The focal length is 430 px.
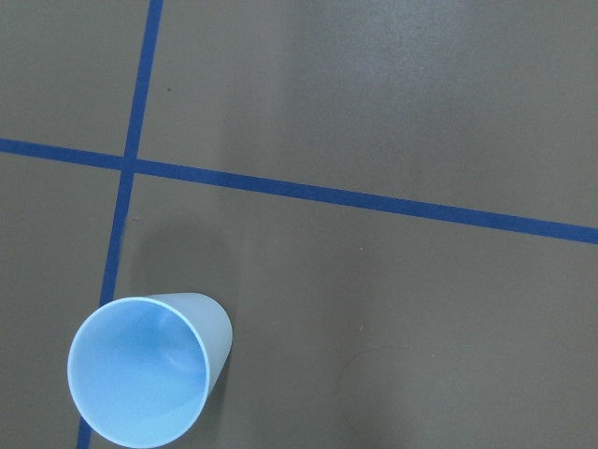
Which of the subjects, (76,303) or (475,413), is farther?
(76,303)

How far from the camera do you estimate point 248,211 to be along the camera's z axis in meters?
0.299

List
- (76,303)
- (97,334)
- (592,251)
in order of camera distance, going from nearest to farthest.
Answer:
(97,334)
(592,251)
(76,303)

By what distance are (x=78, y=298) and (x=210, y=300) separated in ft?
0.334

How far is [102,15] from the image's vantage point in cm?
31.0

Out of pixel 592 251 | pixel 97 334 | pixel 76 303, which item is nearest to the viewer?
pixel 97 334

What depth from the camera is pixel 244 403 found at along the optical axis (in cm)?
30.0

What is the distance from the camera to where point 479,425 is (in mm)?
284

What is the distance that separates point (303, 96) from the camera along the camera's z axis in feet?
0.968

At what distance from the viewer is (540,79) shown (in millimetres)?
279

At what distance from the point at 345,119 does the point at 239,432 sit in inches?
8.99

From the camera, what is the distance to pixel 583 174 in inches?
10.87

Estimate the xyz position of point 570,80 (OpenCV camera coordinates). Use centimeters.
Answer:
(17.5, -9.2, 27.7)

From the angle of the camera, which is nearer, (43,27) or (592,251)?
(592,251)

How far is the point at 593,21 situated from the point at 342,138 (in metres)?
0.176

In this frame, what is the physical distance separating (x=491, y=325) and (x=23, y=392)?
33.7 centimetres

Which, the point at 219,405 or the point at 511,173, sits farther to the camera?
the point at 219,405

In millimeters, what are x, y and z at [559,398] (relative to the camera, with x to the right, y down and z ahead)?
(169, 114, 278)

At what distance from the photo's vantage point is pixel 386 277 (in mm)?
290

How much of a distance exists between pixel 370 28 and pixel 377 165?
0.092 meters

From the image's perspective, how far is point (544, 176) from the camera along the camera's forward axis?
279 millimetres

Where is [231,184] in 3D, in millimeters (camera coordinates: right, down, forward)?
(-47, -27, 301)

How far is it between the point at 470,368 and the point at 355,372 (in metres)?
0.075
